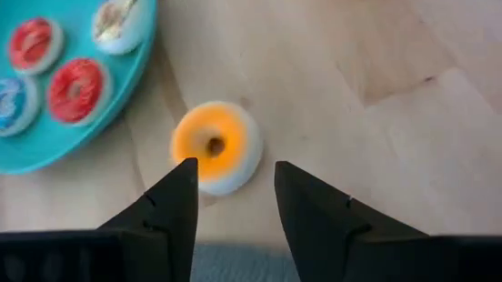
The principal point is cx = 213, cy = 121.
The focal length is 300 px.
Operator: quick one: x, y, z of the sprinkled mini donut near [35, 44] from the camera in inches? axes x right, y down, z forward.
Robot: (-5.7, -2.5, 9.3)
